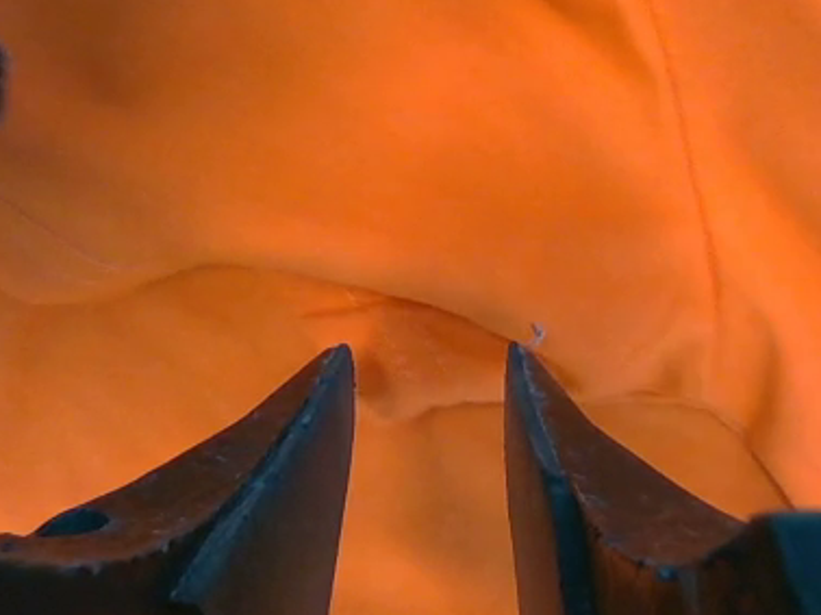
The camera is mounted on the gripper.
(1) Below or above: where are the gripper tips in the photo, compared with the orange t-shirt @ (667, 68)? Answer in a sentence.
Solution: The gripper tips appear below the orange t-shirt @ (667, 68) in the photo.
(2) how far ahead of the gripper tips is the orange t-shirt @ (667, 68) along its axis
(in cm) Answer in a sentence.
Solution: The forward offset of the orange t-shirt @ (667, 68) from the gripper's fingertips along the gripper's pointing direction is 4.6 cm.
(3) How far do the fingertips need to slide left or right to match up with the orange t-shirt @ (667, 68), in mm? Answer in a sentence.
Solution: In the left-right direction, the orange t-shirt @ (667, 68) is displaced from the claw by 43 mm to the right.
